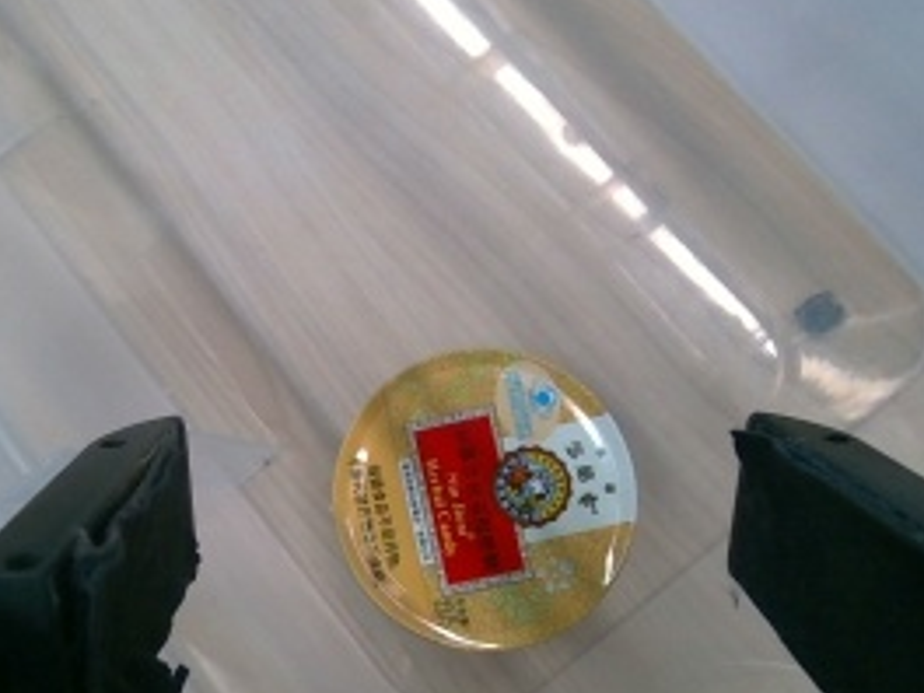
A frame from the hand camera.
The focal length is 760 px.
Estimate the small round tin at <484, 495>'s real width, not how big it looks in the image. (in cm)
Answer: 6.8 centimetres
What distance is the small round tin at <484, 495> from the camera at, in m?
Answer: 0.174 metres
